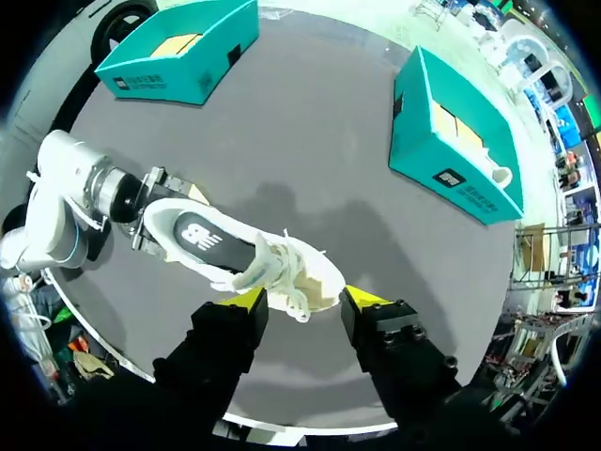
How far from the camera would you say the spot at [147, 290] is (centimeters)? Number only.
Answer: 26.8
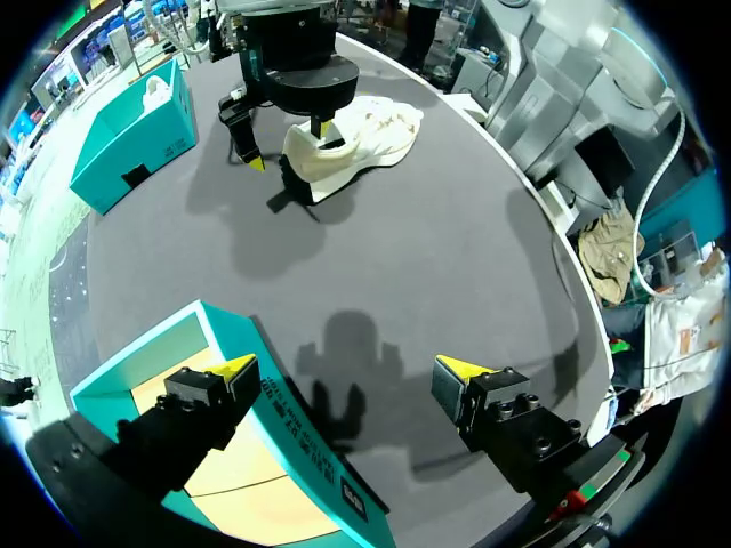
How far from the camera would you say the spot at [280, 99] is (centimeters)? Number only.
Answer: 13.7
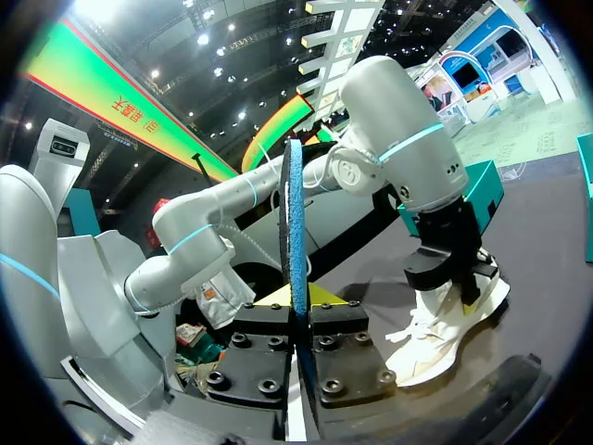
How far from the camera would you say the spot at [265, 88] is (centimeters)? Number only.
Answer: 555.0
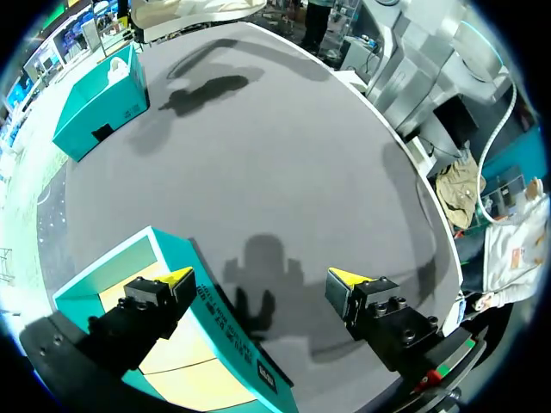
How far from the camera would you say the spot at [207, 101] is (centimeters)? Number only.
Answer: 39.9
